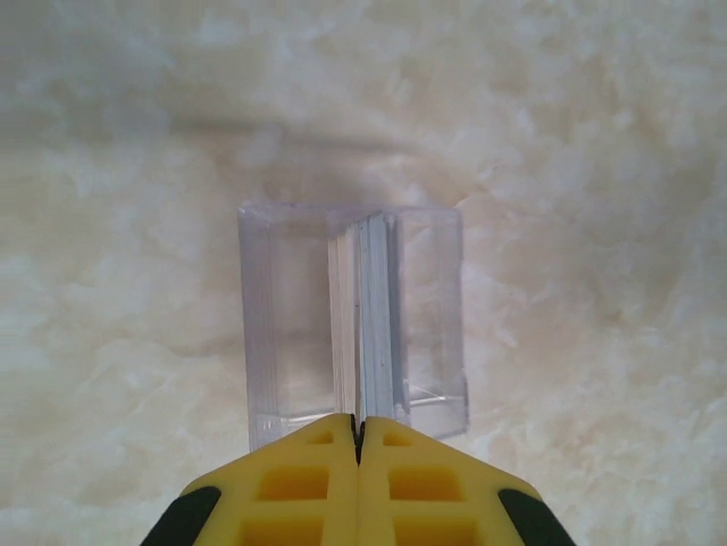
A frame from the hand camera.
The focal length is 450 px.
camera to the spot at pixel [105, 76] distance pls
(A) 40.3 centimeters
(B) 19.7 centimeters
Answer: B
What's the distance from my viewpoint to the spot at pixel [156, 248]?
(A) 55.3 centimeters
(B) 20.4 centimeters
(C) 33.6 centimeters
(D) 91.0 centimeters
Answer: B
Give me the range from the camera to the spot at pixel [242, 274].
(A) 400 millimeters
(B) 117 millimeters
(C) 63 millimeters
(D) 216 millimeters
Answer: D
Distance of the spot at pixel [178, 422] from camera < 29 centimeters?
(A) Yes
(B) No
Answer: A
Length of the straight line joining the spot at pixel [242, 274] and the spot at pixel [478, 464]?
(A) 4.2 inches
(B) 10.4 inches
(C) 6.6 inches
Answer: C
